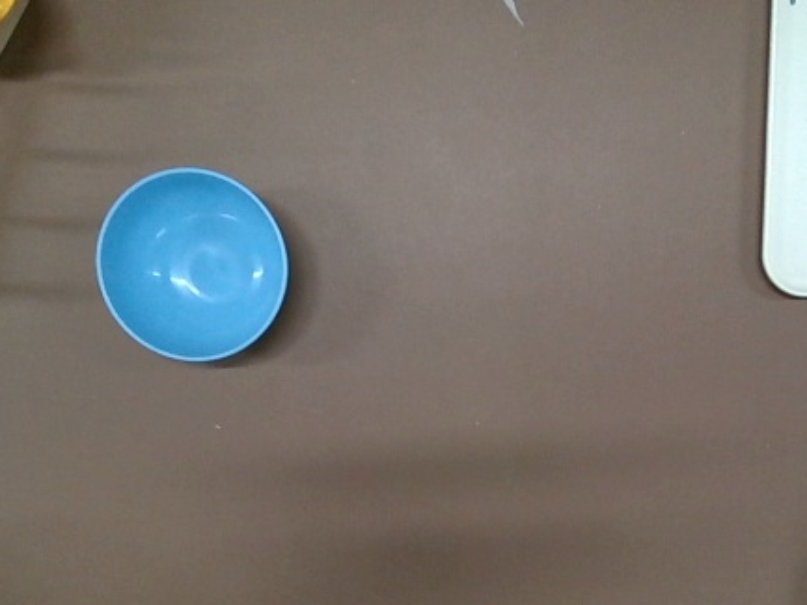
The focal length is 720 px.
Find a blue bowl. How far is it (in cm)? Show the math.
Location: (192, 267)
Edges: (122, 194), (263, 334)
Apparent size = √((263 - 122)² + (334 - 194)²) = 199 px
Physical size ≈ 13.5 cm
Depth = focal length × physical size / apparent size = 720 × 13.5 / 199 = 48.8 cm
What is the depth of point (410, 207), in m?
0.551
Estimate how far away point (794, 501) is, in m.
0.583
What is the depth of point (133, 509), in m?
0.579
